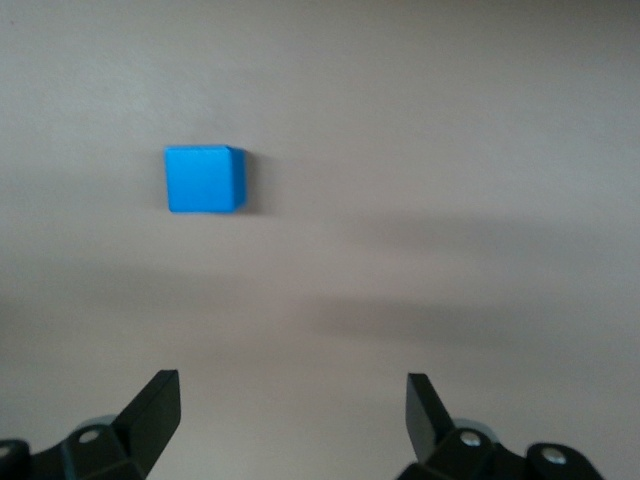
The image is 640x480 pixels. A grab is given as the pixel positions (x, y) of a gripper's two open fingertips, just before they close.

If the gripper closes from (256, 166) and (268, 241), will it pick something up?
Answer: No

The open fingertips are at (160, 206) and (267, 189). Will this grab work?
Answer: Yes

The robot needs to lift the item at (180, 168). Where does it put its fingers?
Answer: [[160, 195], [263, 168]]

